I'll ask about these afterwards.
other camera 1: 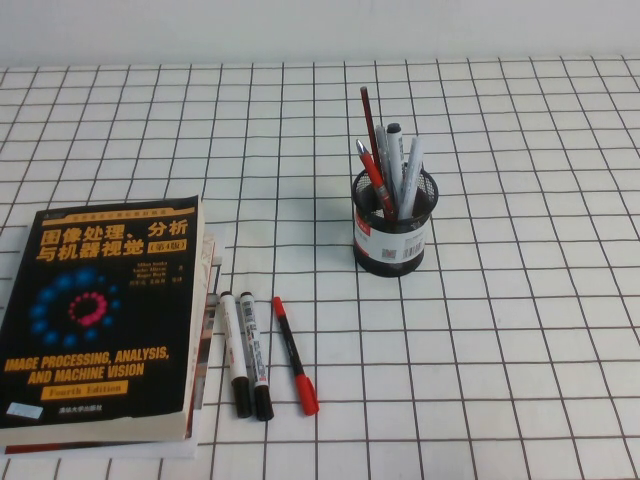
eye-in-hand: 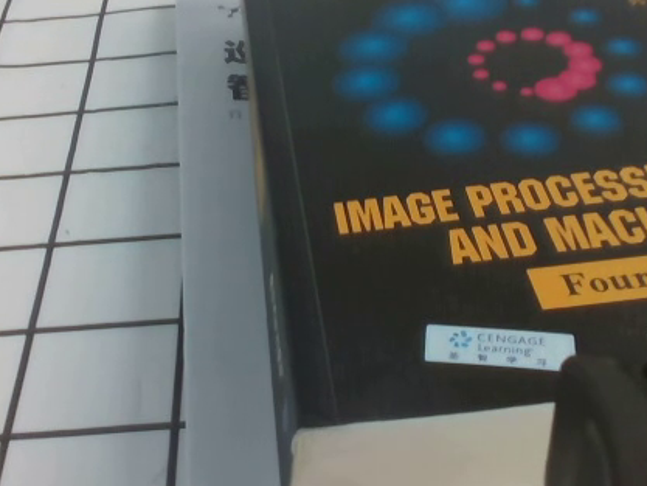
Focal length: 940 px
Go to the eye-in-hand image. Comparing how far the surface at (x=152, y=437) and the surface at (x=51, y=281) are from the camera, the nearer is the surface at (x=152, y=437).
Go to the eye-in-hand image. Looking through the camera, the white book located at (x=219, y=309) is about 11.6 inches away.
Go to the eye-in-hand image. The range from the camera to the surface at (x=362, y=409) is 7.5 inches.
